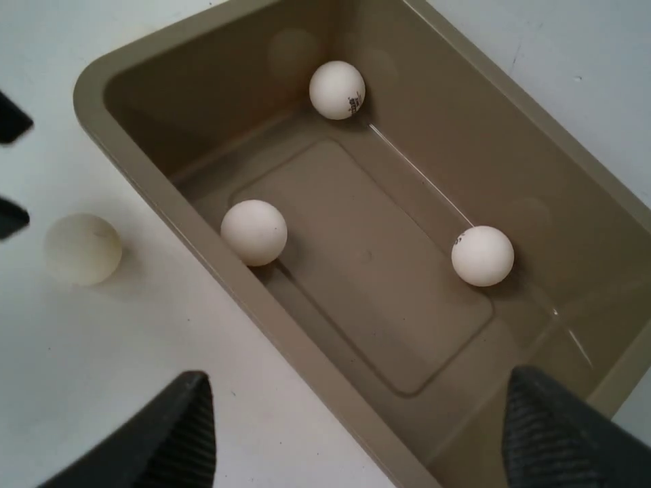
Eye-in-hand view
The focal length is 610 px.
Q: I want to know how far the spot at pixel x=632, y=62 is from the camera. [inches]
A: 13.9 inches
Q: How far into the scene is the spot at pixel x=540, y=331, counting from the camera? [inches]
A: 16.3 inches
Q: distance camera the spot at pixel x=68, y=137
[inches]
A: 15.9 inches
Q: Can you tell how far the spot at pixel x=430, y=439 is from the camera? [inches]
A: 14.2 inches
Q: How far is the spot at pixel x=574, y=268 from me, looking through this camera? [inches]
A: 15.7 inches
